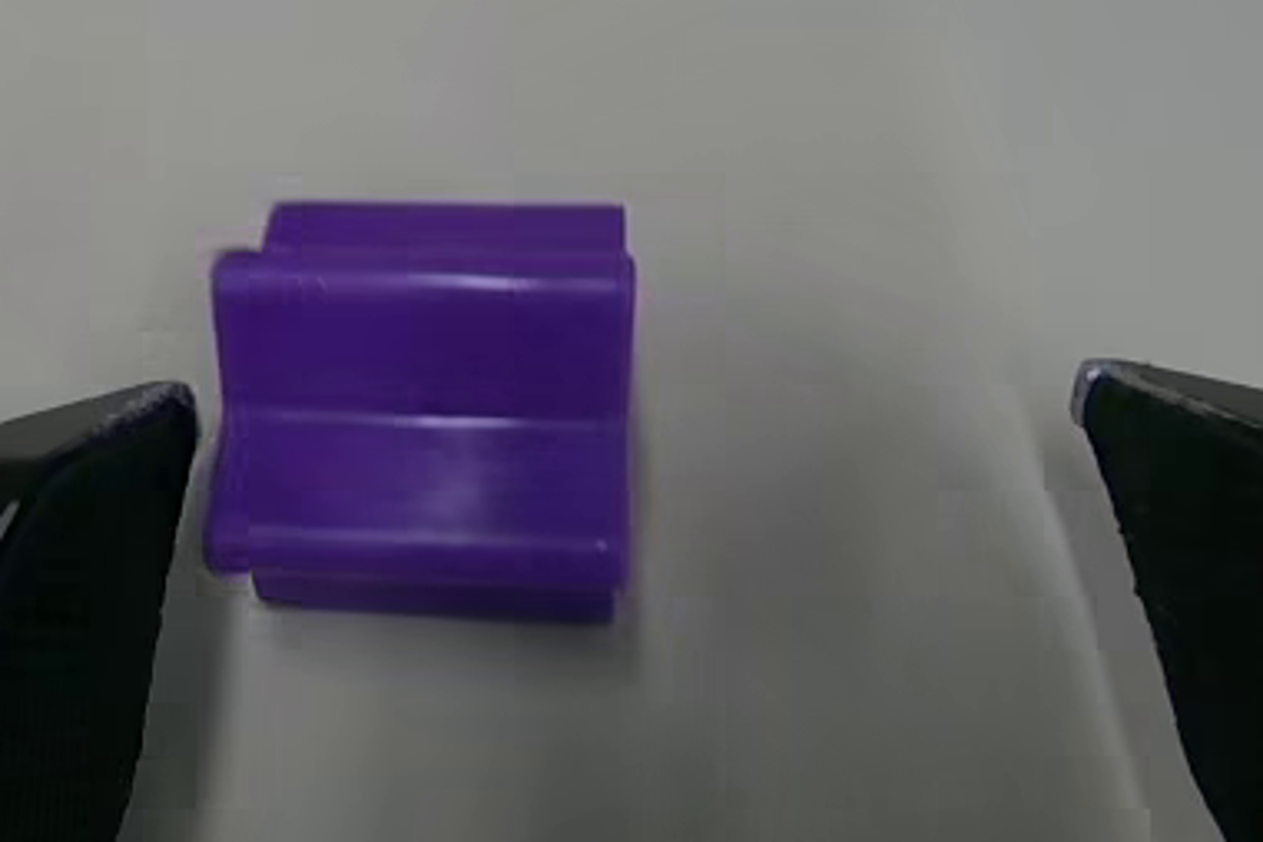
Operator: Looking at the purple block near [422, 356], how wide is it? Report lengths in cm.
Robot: 3
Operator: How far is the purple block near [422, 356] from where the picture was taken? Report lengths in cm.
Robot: 9
